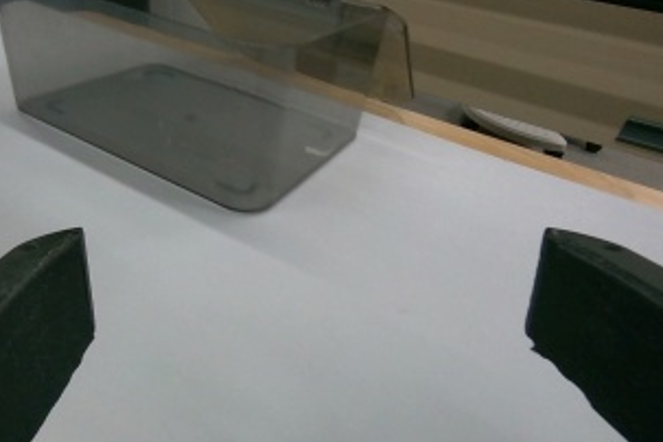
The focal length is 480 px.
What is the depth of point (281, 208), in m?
0.288
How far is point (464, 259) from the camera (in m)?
0.267
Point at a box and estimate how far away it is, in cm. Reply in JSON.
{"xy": [200, 66], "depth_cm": 24.0}
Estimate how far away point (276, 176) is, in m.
0.274
